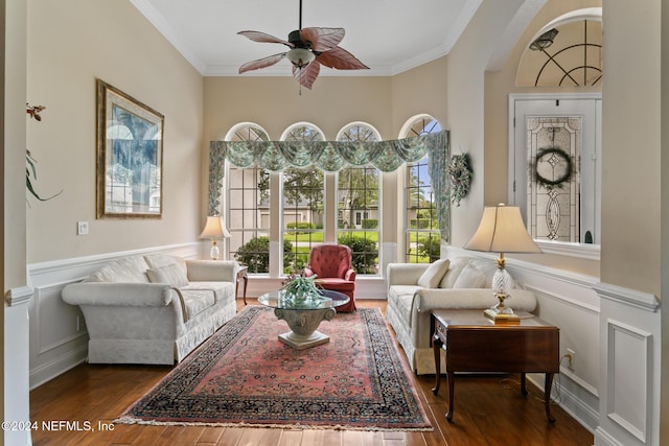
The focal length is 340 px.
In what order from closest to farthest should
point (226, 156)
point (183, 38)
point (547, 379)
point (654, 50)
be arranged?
point (654, 50) < point (547, 379) < point (183, 38) < point (226, 156)

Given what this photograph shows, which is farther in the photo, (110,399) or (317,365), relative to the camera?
(317,365)

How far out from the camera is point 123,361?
3061 millimetres

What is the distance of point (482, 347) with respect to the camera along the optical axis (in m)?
2.25

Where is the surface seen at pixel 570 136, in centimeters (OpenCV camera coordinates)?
(223, -82, 326)

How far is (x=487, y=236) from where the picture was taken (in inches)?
95.5

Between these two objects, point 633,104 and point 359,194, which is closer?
point 633,104

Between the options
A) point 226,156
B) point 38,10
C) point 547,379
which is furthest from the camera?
point 226,156

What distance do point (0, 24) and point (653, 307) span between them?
3293 mm

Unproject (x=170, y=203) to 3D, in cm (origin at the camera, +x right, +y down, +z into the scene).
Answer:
(-227, -28, 479)

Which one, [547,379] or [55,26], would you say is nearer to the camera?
[547,379]

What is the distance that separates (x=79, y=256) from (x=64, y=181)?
2.28 feet

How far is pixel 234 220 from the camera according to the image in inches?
238

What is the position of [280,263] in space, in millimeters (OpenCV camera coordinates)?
(-919, 696, 5879)

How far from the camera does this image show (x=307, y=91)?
19.1 ft

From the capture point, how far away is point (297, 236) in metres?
5.96

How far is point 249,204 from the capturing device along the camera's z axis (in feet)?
19.8

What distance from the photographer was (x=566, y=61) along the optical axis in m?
3.33

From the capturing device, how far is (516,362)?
223 centimetres

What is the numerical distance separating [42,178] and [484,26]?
443cm

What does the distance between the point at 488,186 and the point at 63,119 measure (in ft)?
13.2

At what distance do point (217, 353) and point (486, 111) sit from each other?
365 centimetres

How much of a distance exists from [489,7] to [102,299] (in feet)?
15.2
